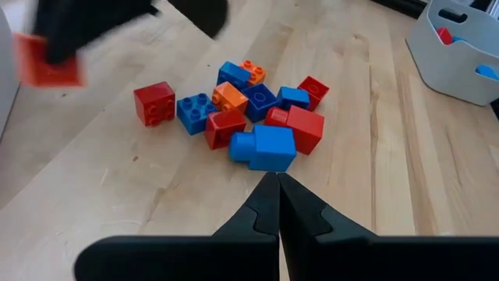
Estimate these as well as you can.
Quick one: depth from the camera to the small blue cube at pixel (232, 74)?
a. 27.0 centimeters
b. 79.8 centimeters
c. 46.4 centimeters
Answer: a
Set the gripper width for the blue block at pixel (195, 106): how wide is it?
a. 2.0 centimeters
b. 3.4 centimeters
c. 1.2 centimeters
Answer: b
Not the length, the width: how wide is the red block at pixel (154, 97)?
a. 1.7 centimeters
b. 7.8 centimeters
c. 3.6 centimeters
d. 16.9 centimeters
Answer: c
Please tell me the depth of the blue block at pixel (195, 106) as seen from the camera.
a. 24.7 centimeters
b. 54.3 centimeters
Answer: a
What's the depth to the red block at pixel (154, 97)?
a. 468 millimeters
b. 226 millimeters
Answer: b
